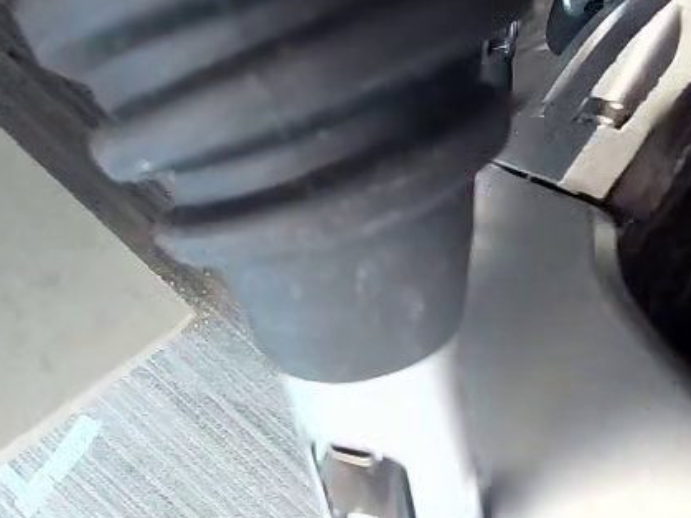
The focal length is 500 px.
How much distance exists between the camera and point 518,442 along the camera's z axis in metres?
0.071

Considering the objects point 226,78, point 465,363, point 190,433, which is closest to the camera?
point 226,78

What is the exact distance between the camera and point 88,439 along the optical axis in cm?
65.7

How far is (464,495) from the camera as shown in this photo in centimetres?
6.9

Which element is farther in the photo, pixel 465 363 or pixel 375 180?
pixel 465 363

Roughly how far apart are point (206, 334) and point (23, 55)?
401mm

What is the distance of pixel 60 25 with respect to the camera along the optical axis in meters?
0.055

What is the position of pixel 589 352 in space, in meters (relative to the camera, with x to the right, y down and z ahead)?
(0.033, 0.013, 0.075)

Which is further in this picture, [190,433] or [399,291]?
[190,433]

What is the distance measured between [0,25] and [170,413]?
52.4 cm

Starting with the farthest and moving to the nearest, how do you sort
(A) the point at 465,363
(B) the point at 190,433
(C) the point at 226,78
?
(B) the point at 190,433
(A) the point at 465,363
(C) the point at 226,78

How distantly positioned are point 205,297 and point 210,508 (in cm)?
30.6

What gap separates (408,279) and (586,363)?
3.4 centimetres

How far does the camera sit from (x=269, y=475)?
2.167 feet

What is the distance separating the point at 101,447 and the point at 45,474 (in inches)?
4.24

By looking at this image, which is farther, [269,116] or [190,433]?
[190,433]

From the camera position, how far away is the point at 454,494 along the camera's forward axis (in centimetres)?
6.8

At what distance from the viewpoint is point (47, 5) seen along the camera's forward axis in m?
0.055

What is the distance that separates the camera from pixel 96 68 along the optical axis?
0.058 meters

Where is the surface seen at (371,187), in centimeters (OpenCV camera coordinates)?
(0.3, -0.8, 5.7)

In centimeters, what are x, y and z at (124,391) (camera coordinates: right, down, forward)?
(-29.5, 17.9, 63.7)

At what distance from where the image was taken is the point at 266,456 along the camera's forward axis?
0.653 m
